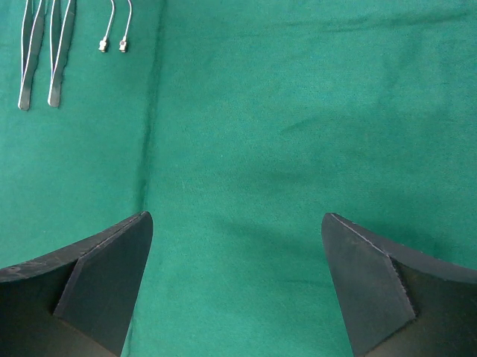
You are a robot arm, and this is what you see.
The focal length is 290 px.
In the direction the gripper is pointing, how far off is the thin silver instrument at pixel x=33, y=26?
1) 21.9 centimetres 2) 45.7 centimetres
1
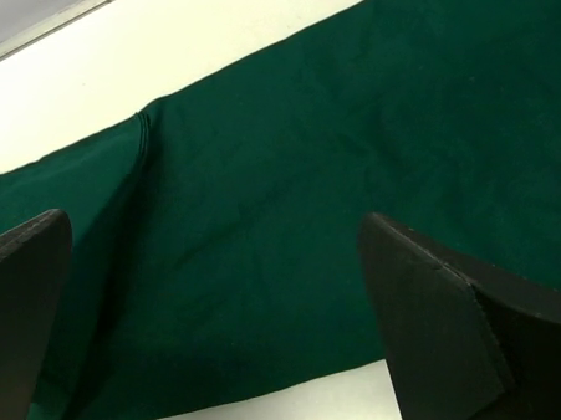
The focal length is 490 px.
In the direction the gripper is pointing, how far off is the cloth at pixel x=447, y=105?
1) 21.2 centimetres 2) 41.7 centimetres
1
